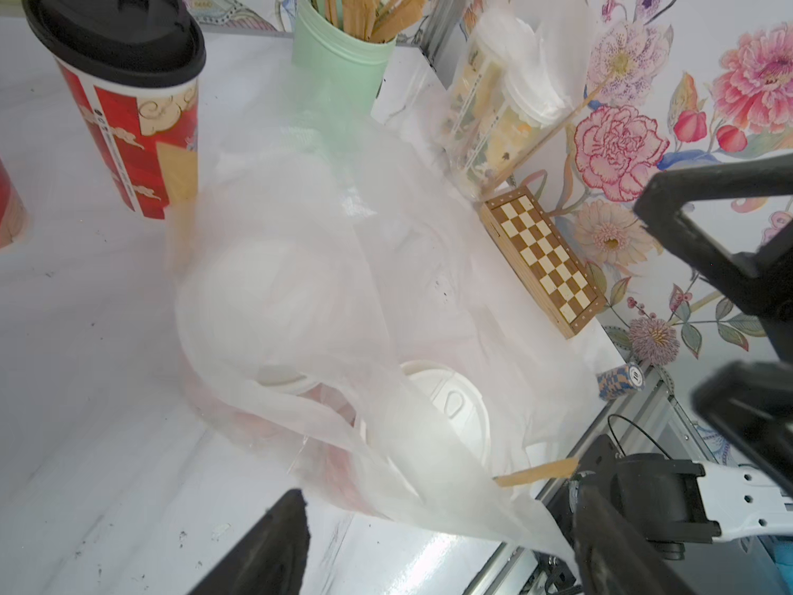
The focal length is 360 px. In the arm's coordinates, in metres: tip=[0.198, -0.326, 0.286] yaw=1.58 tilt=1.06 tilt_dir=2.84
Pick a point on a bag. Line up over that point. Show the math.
Bag: at (422, 264)
Where the gripper would land: (290, 517)
Error right in the picture: about 0.115 m
Error up in the picture: about 0.286 m
Picture right, in the arm's axes = (cos(yaw), sin(yaw)) = (cos(1.58), sin(1.58)) = (-0.009, 1.000)
Picture up, in the arm's axes = (-sin(yaw), cos(yaw)) = (-1.000, -0.009)
Move = error right * picture right + error up * picture up = 0.115 * (-0.009, 1.000) + 0.286 * (-1.000, -0.009) = (-0.287, 0.112) m
New position = tip + move = (0.198, -0.326) + (-0.287, 0.112) = (-0.089, -0.214) m
Length of the move = sqrt((-0.287)^2 + 0.112^2) = 0.308 m
Lined up before moving (within 0.02 m)? 0.308 >= 0.02, so no
